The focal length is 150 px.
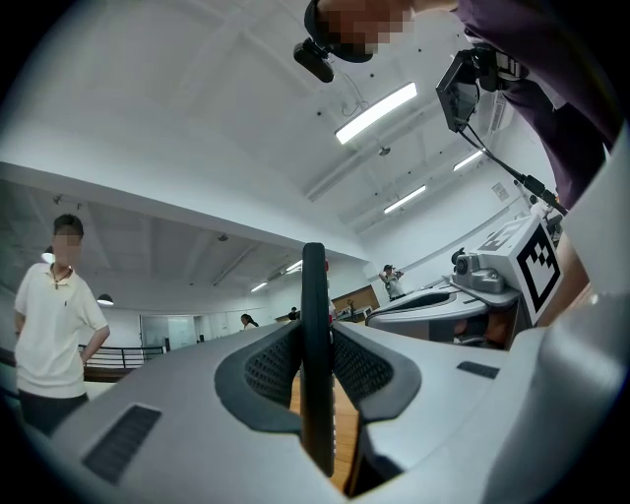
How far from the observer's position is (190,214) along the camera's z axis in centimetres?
121.2

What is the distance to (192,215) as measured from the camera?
1234mm

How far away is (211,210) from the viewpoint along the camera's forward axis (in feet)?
4.544

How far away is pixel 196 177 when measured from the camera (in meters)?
1.310

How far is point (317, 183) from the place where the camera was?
3115 mm

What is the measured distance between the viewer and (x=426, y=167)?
3.431 metres

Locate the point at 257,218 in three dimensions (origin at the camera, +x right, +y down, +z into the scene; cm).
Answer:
(-78.0, -43.9, 190.3)

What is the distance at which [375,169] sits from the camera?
3177 millimetres

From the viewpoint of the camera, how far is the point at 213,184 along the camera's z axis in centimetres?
147.6

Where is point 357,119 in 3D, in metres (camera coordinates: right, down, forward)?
(0.605, -1.871, 1.669)

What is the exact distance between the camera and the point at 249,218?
1.795m
